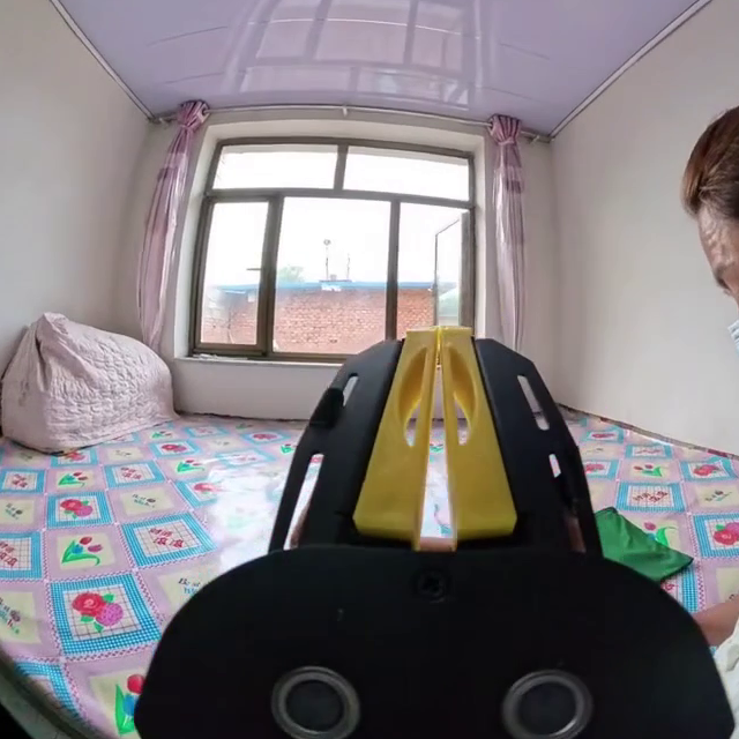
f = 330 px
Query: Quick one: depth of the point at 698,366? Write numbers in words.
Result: One hundred nineteen centimetres
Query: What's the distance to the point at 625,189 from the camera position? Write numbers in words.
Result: One hundred fifty-four centimetres
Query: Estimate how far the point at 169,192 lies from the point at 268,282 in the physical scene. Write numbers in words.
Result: One hundred thirty-one centimetres
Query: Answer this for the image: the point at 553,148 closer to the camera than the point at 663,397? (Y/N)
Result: N
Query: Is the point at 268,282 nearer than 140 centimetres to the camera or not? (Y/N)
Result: N
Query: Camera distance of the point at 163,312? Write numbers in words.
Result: Two hundred sixty-seven centimetres
